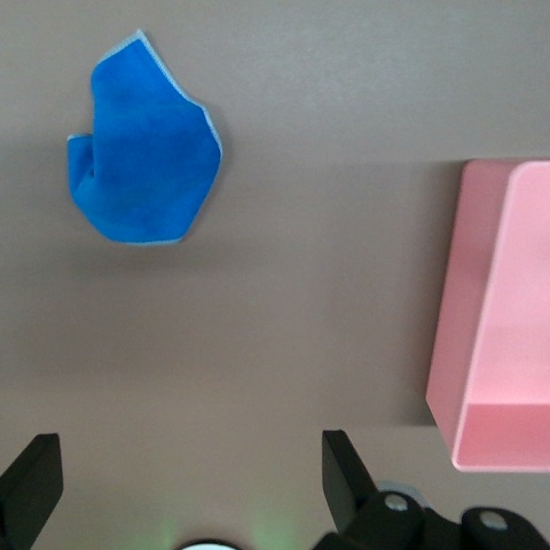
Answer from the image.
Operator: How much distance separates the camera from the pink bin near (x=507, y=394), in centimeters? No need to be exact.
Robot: 55 centimeters
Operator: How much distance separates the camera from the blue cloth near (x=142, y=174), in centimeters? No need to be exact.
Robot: 44 centimeters
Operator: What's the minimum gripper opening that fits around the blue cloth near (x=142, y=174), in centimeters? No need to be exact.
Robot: 15 centimeters
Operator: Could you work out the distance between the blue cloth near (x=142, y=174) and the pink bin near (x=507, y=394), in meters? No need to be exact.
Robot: 0.51 meters
